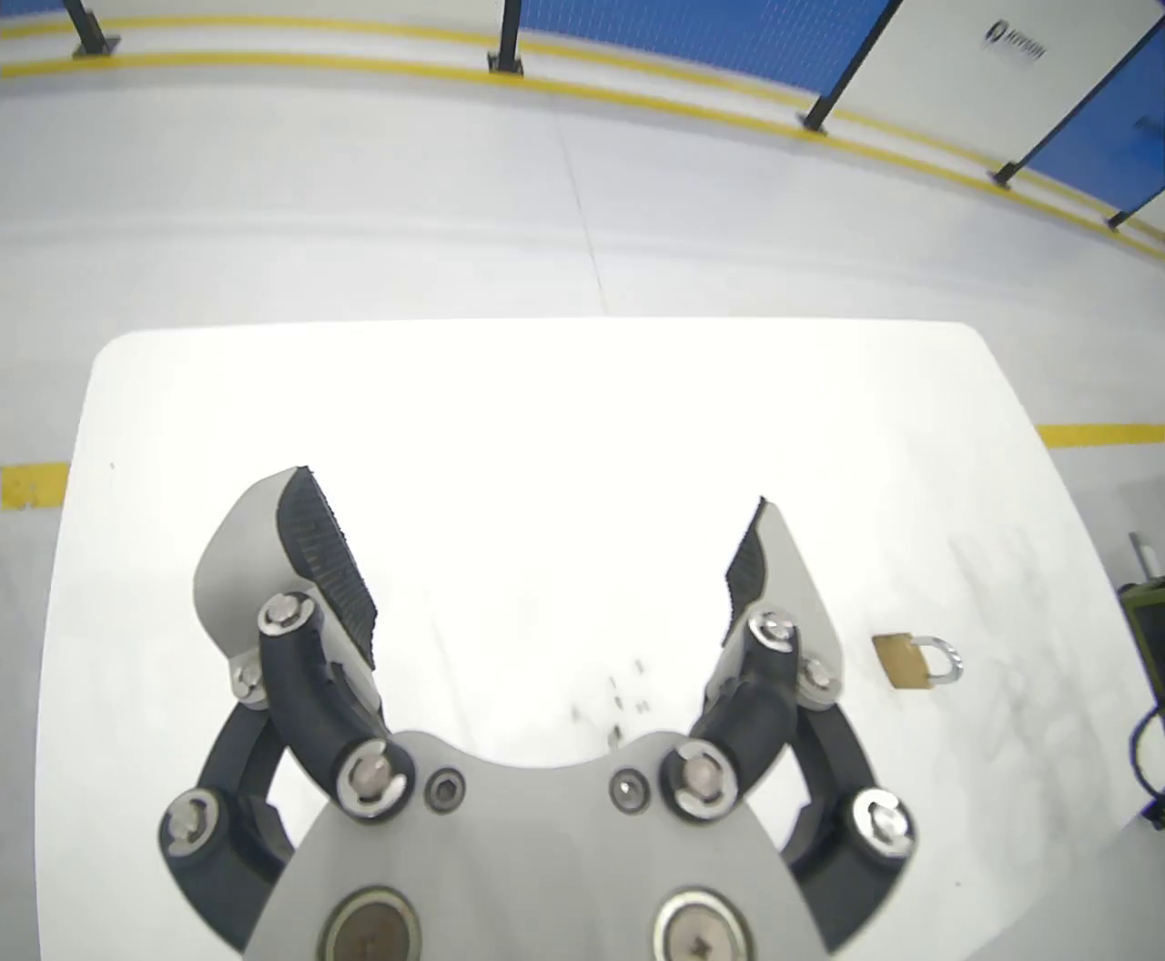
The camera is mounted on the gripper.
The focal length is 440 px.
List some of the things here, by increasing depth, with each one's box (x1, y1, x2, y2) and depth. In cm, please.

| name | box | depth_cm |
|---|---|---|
| brass padlock | [873, 633, 964, 689] | 33.7 |
| blue mesh fence panel | [521, 0, 887, 93] | 173.5 |

